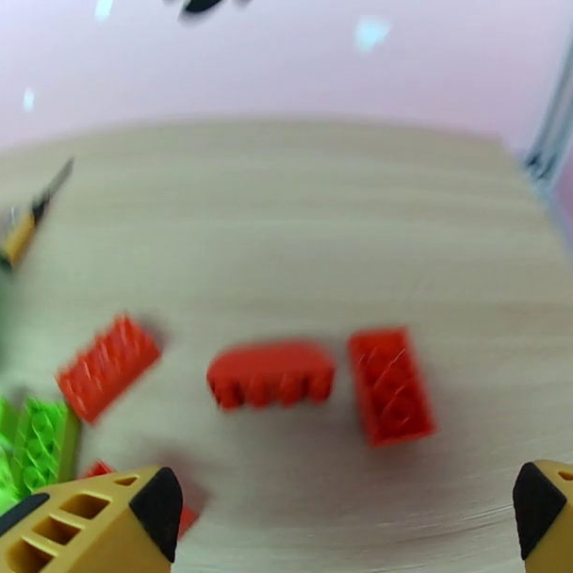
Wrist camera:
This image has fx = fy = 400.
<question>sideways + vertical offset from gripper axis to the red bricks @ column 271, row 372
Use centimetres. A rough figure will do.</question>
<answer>3cm left / 3cm down</answer>
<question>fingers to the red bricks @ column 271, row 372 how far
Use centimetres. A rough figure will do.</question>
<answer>10cm</answer>
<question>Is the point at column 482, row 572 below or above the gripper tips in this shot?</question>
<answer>below</answer>
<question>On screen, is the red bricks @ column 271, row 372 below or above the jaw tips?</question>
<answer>above</answer>
